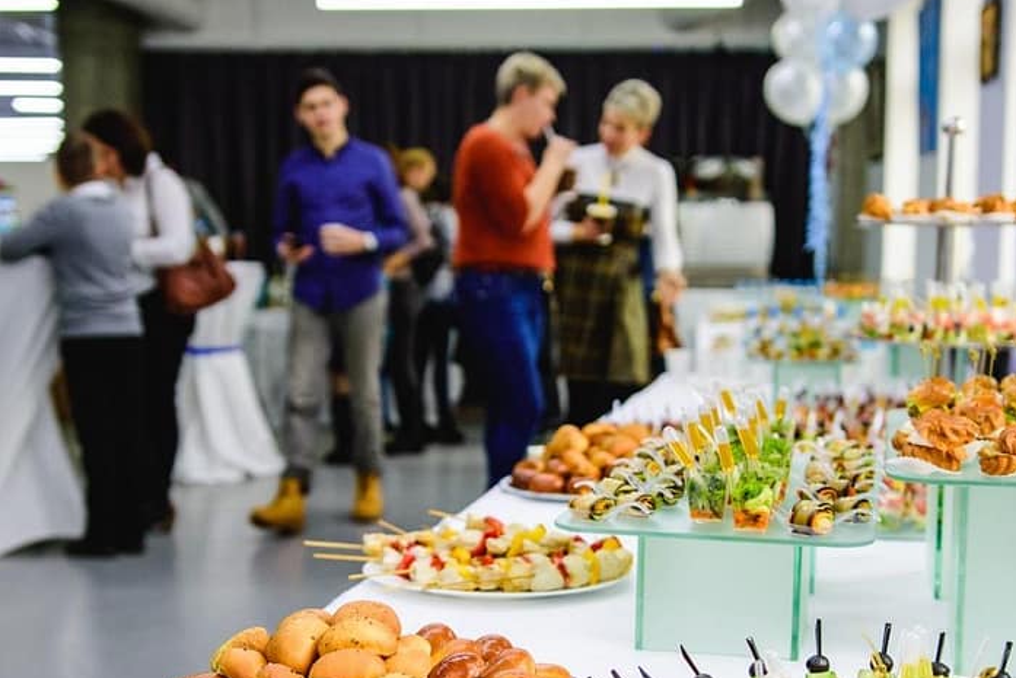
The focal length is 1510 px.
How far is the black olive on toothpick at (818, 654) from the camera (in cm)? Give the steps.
Edges: (816, 618), (826, 672)
Real span ~ 5.0 cm
Apparent span = sqrt((826 - 816)**2 + (672 - 618)**2) = 55 px
Distance = focal length * real span / apparent span = 1510 * 5.0 / 55 = 137.3 cm
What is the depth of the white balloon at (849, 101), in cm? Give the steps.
Edges: (855, 68), (845, 123)
Real span ~ 30.1 cm
Apparent span = sqrt((855 - 845)**2 + (123 - 68)**2) = 56 px
Distance = focal length * real span / apparent span = 1510 * 30.1 / 56 = 811.6 cm
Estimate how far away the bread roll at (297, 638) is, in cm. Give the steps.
Edges: (318, 609), (292, 671)
Real span ~ 6.0 cm
Apparent span = sqrt((318 - 292)**2 + (671 - 609)**2) = 67 px
Distance = focal length * real span / apparent span = 1510 * 6.0 / 67 = 135.2 cm
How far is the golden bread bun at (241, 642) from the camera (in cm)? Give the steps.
Edges: (210, 658), (270, 635)
Real span ~ 5.9 cm
Apparent span = sqrt((270 - 210)**2 + (658 - 635)**2) = 64 px
Distance = focal length * real span / apparent span = 1510 * 5.9 / 64 = 139.2 cm
